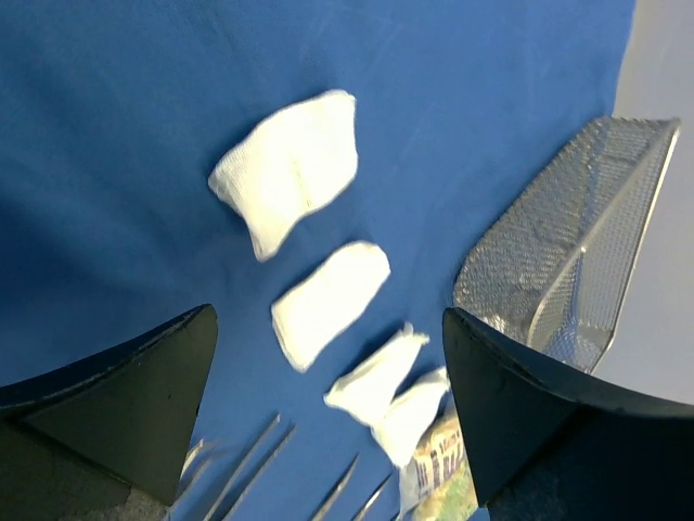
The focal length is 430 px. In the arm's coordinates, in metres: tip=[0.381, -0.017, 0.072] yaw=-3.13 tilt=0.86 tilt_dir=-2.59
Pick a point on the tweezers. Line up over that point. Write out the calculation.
Tweezers: at (341, 485)
Spot straight below the gripper: (250, 265)
Gap right in the image ~ 0.059 m
Gap up in the image ~ -0.212 m
Image right, in the arm's axes = (cos(yaw), sin(yaw)) = (cos(-3.13), sin(-3.13)) = (-1.000, -0.012)
Image up, in the arm's axes = (-sin(yaw), cos(yaw)) = (0.012, -1.000)
Move = gap right * image right + gap up * image up = 0.059 * (-1.000, -0.012) + (-0.212) * (0.012, -1.000) = (-0.062, 0.211) m
Goal = tip + move = (0.381, -0.017) + (-0.062, 0.211) = (0.319, 0.194) m
Distance to move = sqrt((-0.062)**2 + 0.211**2) = 0.220 m
Lined up before moving (within 0.02 m)? 0.220 >= 0.02, so no
